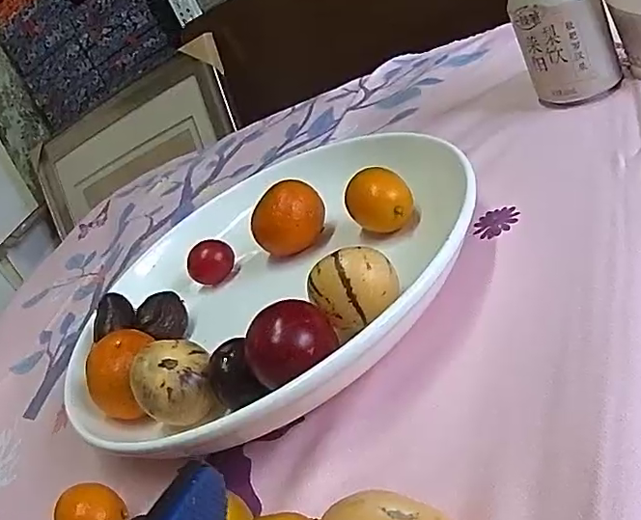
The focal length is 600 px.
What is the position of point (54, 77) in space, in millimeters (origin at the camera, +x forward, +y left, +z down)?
(1520, 778, -511)

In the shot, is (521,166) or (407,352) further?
(521,166)

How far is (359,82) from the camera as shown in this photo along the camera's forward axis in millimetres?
619

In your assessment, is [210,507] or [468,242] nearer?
[210,507]

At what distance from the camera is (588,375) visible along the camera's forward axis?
190 mm

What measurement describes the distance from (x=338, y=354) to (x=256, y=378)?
0.178ft

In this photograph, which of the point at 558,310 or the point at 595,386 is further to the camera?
the point at 558,310

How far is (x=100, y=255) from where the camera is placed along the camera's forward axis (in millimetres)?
608

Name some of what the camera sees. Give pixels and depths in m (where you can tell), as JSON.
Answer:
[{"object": "white oval plate", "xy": [451, 230]}, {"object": "can", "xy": [562, 37], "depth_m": 0.344}]

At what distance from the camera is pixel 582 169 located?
11.74 inches

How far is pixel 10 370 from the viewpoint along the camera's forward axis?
0.486 metres

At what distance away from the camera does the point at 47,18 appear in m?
1.424

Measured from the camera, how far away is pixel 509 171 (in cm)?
33.6

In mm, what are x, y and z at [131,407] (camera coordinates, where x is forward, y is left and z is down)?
(281, 97, 71)

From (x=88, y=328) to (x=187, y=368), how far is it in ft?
0.458

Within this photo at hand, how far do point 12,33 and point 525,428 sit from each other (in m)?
1.767

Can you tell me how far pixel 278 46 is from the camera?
1215 millimetres

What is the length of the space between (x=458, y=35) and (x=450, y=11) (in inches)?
2.05
